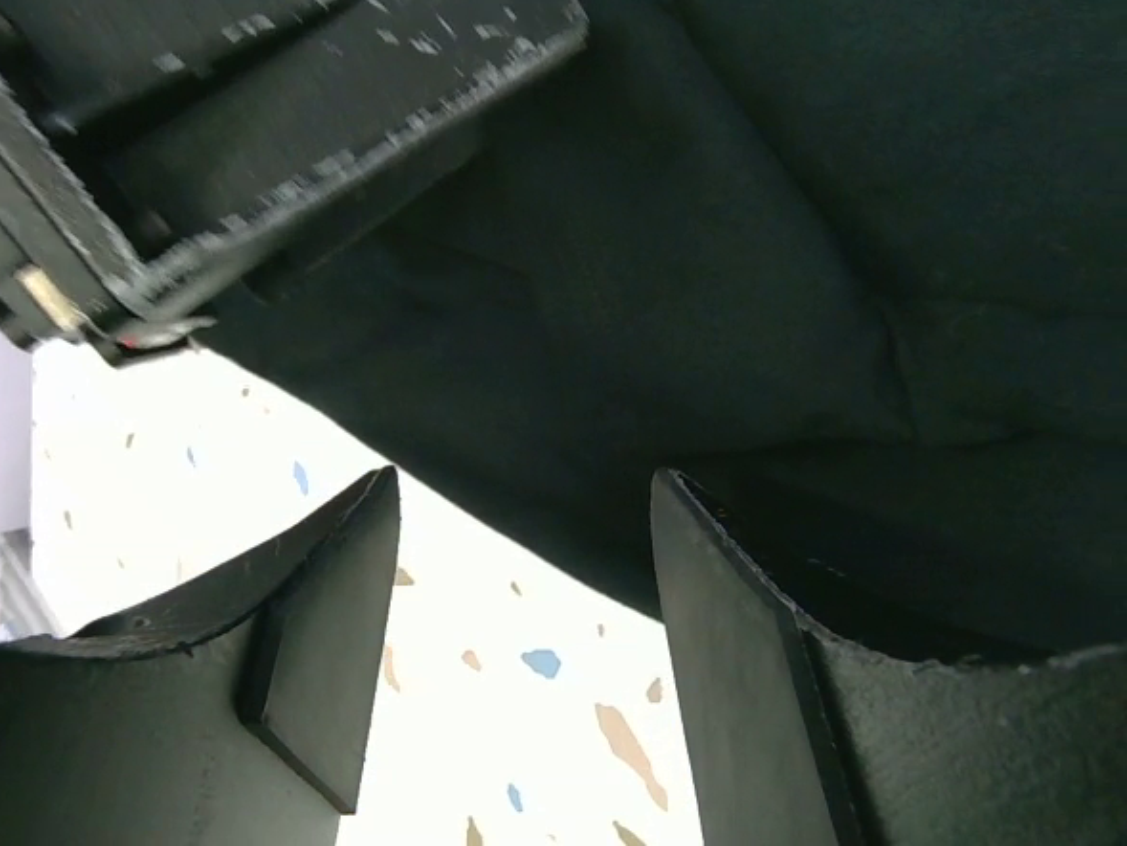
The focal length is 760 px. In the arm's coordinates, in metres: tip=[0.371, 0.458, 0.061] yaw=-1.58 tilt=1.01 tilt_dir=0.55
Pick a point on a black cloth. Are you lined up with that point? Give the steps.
Black cloth: at (793, 251)
Going straight down, the gripper lands at: (621, 466)
Error right in the picture ≈ 0.041 m
Error up in the picture ≈ 0.046 m
Picture right, in the arm's axes = (cos(yaw), sin(yaw)) = (cos(-1.58), sin(-1.58)) = (-0.009, -1.000)
Picture up, in the arm's axes = (-sin(yaw), cos(yaw)) = (1.000, -0.009)
Move = error right × picture right + error up × picture up = 0.041 × (-0.009, -1.000) + 0.046 × (1.000, -0.009) = (0.046, -0.041) m
Goal = tip + move = (0.371, 0.458) + (0.046, -0.041) = (0.417, 0.417) m
Distance to move = √(0.046² + (-0.041)²) = 0.062 m
Lined up (within 0.02 m)? 0.062 ≥ 0.02, so no
